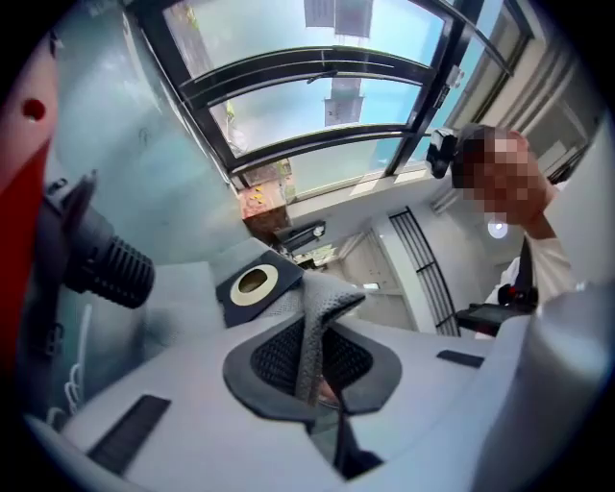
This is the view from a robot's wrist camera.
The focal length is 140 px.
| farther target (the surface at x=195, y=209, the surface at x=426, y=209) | The surface at x=426, y=209 |
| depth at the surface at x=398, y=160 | 1.92 m |
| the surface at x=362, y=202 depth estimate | 2.43 m |
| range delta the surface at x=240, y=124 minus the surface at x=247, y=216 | -0.49 m |
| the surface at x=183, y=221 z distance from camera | 0.56 m |
